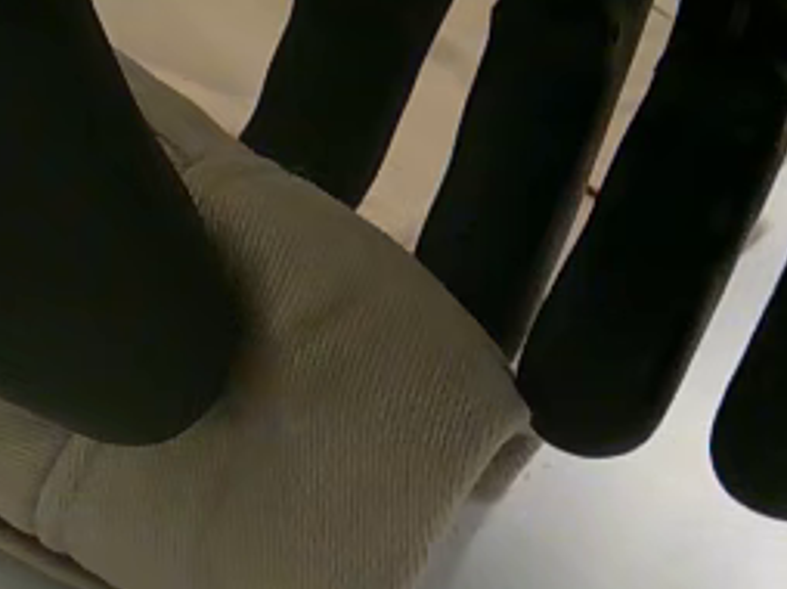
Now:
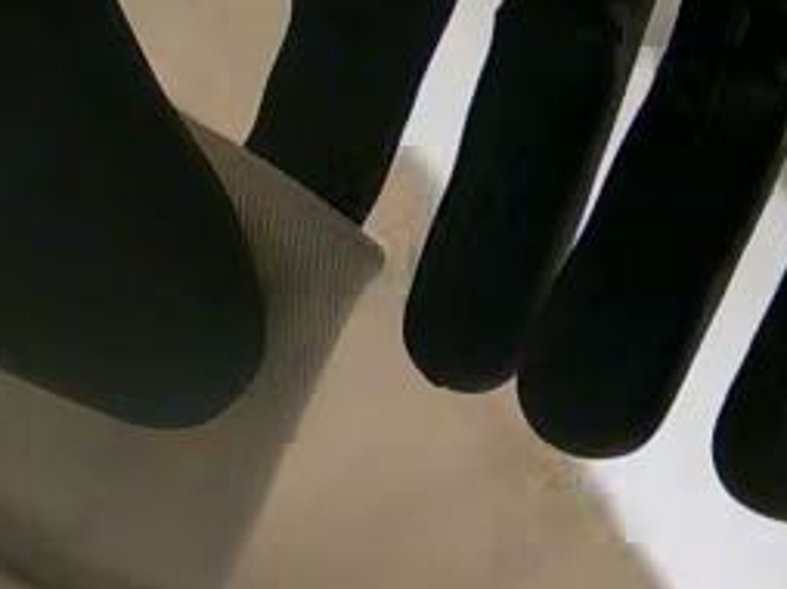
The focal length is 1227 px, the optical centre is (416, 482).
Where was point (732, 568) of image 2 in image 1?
out of view
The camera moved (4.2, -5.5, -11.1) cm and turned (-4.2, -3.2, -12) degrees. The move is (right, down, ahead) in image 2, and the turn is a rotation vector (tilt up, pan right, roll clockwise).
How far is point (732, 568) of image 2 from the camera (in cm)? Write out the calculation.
In image 1: out of view, so can't triangulate
Depth ≈ 44.9 cm
